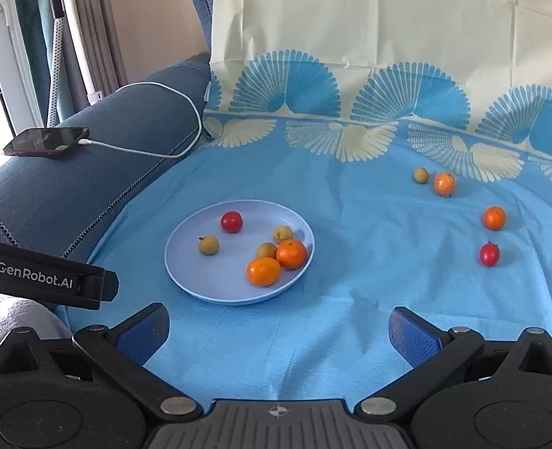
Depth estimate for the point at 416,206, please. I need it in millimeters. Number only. 509
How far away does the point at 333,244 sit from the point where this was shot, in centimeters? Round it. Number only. 46
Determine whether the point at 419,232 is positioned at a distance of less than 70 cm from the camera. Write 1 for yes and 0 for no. 1
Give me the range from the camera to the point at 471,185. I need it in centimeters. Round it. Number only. 53
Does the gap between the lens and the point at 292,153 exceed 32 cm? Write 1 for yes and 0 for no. 1
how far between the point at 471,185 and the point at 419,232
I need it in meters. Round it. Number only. 0.18
